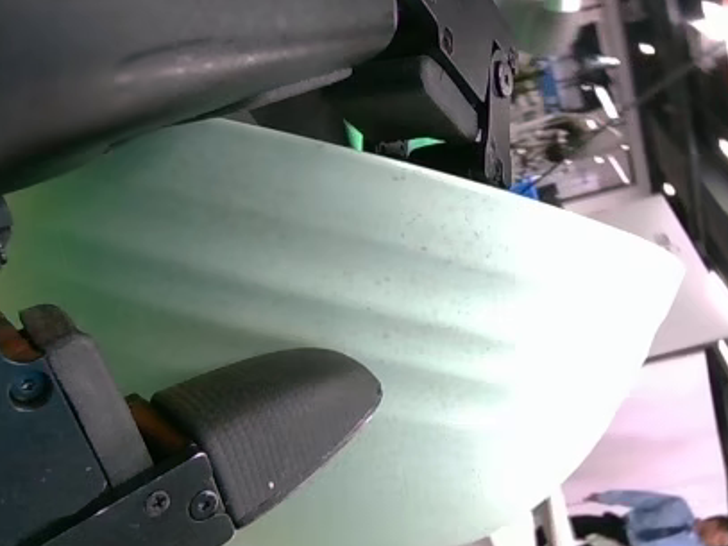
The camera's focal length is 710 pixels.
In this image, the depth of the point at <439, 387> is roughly 126 millimeters.
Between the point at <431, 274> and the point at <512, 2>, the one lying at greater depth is the point at <512, 2>.
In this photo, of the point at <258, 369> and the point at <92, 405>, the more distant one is the point at <258, 369>.
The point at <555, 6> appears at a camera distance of 1336 millimeters.
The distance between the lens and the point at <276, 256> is 115 millimeters.
